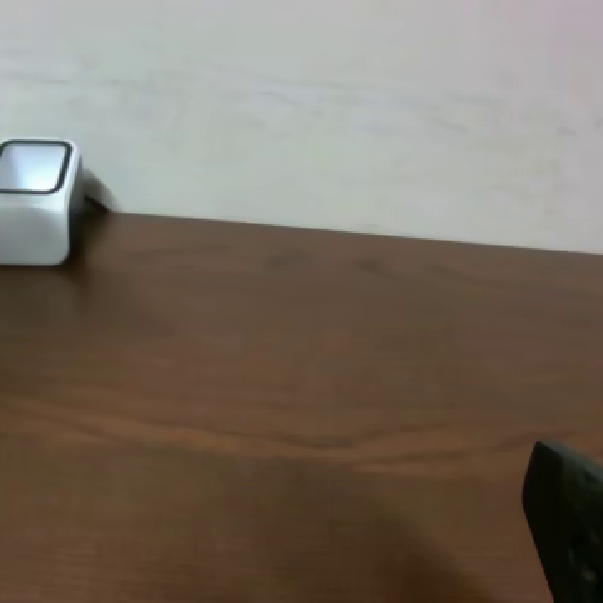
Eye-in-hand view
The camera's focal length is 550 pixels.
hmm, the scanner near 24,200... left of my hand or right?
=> left
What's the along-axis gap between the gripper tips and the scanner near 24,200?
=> 38.6 centimetres
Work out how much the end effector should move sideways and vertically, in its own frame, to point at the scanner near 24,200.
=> left: 18.9 centimetres, down: 4.5 centimetres
